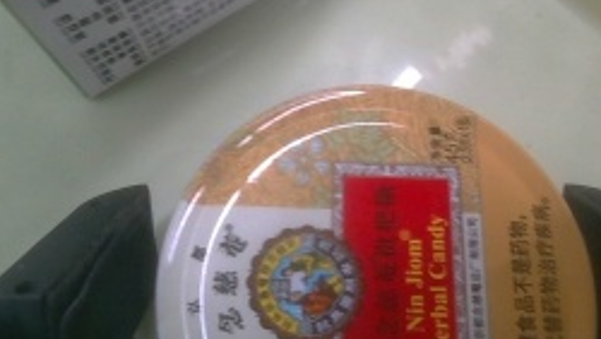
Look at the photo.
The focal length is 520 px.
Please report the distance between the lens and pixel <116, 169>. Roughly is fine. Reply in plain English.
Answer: Roughly 116 mm from the viewpoint.
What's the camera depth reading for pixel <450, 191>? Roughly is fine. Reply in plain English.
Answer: It's roughly 75 mm from the lens.
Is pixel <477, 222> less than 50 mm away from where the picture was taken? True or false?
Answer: False.
